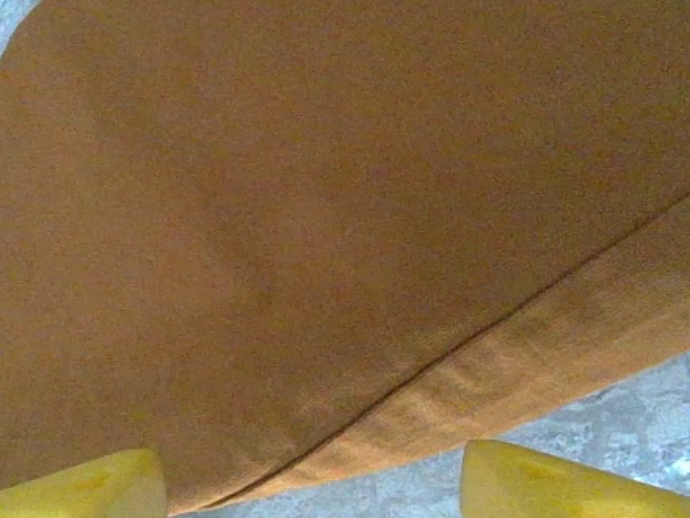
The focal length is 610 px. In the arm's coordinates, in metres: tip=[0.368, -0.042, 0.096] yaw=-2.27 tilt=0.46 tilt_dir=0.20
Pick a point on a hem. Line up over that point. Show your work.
Hem: at (555, 338)
Spot straight below the gripper: (401, 349)
Offset right in the image ≈ 0.035 m
Offset up in the image ≈ 0.006 m
Image right, in the arm's axes = (cos(yaw), sin(yaw)) = (cos(-2.27), sin(-2.27)) = (-0.644, -0.765)
Image up, in the arm's axes = (-sin(yaw), cos(yaw)) = (0.765, -0.644)
Move = offset right * image right + offset up * image up = 0.035 * (-0.644, -0.765) + 0.006 * (0.765, -0.644) = (-0.018, -0.031) m
Target = tip + move = (0.368, -0.042) + (-0.018, -0.031) = (0.350, -0.073) m
Length of the move = sqrt((-0.018)^2 + (-0.031)^2) = 0.036 m
Already lined up (within 0.02 m)? 0.036 >= 0.02, so no
